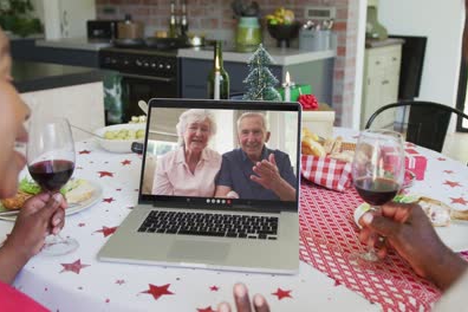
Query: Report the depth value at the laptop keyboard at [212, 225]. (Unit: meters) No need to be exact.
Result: 1.7m
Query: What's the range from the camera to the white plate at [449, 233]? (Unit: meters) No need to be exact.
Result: 1.7m
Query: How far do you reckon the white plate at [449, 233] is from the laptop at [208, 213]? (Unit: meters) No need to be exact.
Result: 0.5m
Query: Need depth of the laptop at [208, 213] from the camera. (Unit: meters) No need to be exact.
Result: 1.7m
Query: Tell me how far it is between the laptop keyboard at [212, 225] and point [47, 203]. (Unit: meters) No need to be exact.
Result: 0.3m
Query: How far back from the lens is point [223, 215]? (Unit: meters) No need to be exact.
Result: 1.7m
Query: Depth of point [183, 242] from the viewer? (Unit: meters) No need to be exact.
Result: 1.6m
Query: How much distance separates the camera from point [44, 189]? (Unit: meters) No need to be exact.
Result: 1.7m
